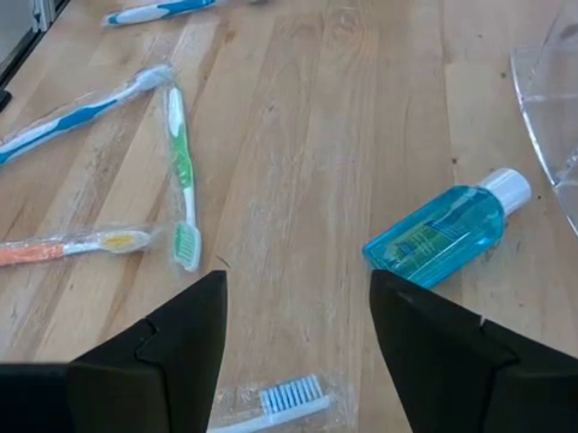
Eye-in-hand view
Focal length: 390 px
**In standard image coordinates, where y grows downward, which of the toothbrush at (153, 76) or the small teal bottle at (434, 241) has the larger y value?**
the small teal bottle

**Starting your eye at the white cap at (506, 184) in the image and moving it to the toothbrush at (153, 76), does your gaze move right or left?**
left

**Suppose the robot picks up the toothbrush at (153, 76), then the white cap at (506, 184). Which way does its hand move between the picks, right or left?**
right

**Which way, left or right, should a helper shove the small teal bottle at (434, 241), as seen by the camera, so the gap between it and the gripper shrinks?**
left

**Advising a photographer using on-camera flash on two matching objects: which risks being overexposed, the small teal bottle at (434, 241) or the toothbrush at (153, 76)?**
the small teal bottle

**If I tell someone to run a cable straight from the camera to one object, which needs more cable, the toothbrush at (153, 76) or the white cap at (506, 184)?**
the toothbrush

